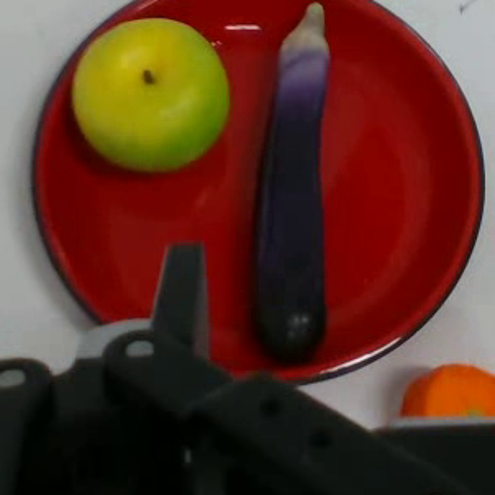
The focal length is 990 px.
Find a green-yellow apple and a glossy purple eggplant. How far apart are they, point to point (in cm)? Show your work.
Green-yellow apple: at (149, 95), depth ≈ 50.5 cm
Glossy purple eggplant: at (290, 195), depth ≈ 50.8 cm
Offset across the image ≈ 8.8 cm
Depth offset = 50.8 - 50.5 = 0.3 cm
Straight-line distance = √(offset across the image² + depth offset²) = √(8.8² + 0.3²) = 8.8 cm
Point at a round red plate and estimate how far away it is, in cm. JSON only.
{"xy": [408, 166], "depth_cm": 56.0}
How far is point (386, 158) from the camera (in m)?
0.563
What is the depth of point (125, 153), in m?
0.508
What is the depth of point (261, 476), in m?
0.107
